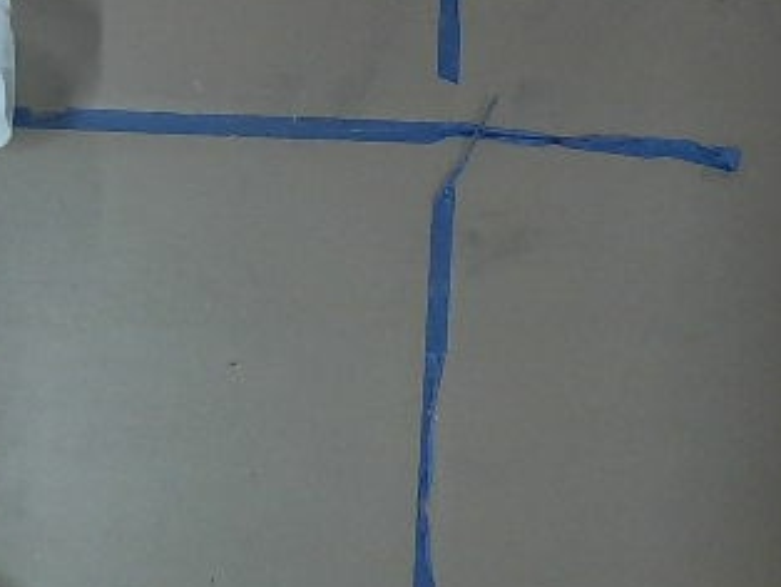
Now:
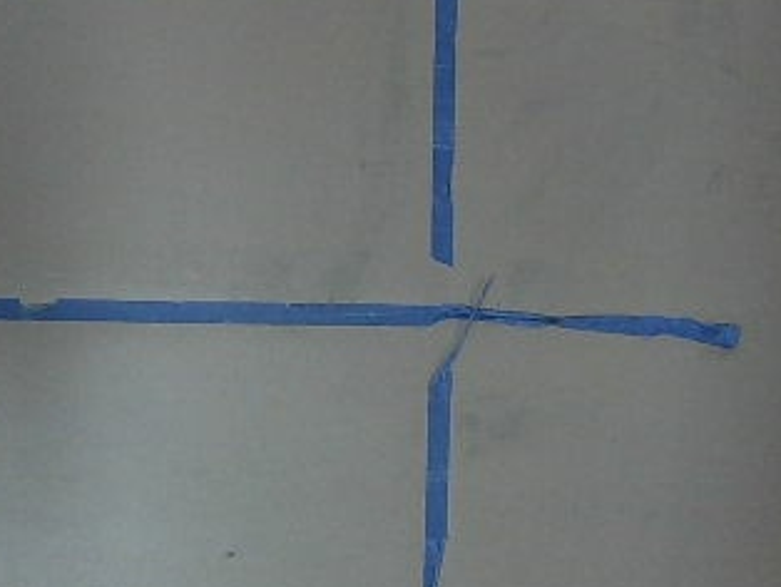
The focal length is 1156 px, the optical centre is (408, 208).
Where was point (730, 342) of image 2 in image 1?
[730, 165]
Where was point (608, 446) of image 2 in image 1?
[608, 265]
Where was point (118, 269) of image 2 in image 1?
[127, 79]
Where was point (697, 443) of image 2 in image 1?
[696, 265]
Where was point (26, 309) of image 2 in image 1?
[35, 117]
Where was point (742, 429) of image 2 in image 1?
[740, 251]
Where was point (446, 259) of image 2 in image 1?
[452, 77]
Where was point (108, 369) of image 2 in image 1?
[115, 178]
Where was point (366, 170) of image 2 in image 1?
out of view
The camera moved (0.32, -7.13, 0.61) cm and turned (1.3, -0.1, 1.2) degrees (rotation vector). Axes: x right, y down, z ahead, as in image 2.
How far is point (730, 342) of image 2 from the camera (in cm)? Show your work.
Match in image 1: (730, 165)
Lens distortion: small
Corrected for the turn = (730, 165) rotated by (-1.3, 0.1, -1.2) degrees = (731, 184)
Disparity in y = 184 - 342 = -158 px
Pixels from centre = 184 - 208 = -24 px
Depth = (focal length · move down - pixels from centre · move ahead) / disparity = (1156 · (-7.13) - (-24) · 0.61) / (-158) = (-8242.28 - (-14.64)) / (-158) = -8227.64 / (-158) = 52.1 cm
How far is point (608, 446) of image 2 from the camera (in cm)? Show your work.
Match in image 1: (608, 265)
Lens distortion: small
Corrected for the turn = (608, 265) rotated by (-1.3, 0.1, -1.2) degrees = (612, 287)
Disparity in y = 287 - 446 = -159 px
Pixels from centre = 287 - 208 = 79 px
Depth = (focal length · move down - pixels from centre · move ahead) / disparity = (1156 · (-7.13) - 79 · 0.61) / (-159) = (-8242.28 - 48.19) / (-159) = -8290.47 / (-159) = 52.1 cm
